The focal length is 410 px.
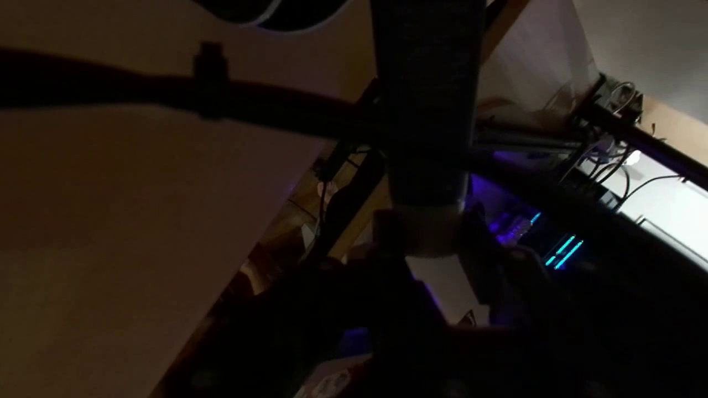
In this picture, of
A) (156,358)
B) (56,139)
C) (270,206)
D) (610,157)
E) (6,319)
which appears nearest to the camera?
(56,139)

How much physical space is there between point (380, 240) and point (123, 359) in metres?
0.424

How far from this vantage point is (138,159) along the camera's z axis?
0.298 meters

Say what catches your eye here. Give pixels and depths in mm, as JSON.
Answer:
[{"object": "tube", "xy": [429, 105], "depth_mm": 120}, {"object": "paler cap", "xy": [429, 230], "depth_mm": 148}]

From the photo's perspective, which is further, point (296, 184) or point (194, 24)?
point (296, 184)

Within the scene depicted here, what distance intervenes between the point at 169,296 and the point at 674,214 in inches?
143.93

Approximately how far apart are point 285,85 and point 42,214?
0.653ft

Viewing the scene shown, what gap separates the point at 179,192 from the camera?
341 mm

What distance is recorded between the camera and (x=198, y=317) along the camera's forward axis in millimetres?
473

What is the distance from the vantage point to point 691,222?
9.727ft

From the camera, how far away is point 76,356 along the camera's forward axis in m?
0.391

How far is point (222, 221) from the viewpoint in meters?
0.395

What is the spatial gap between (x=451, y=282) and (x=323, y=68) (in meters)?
0.302

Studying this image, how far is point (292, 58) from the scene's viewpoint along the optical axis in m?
0.328

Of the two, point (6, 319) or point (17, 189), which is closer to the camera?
point (17, 189)

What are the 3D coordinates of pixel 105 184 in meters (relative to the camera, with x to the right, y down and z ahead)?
(-0.182, -0.011, 0.295)

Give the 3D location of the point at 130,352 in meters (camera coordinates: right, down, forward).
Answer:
(-0.244, 0.166, 0.438)

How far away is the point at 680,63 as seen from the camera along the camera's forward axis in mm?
1452
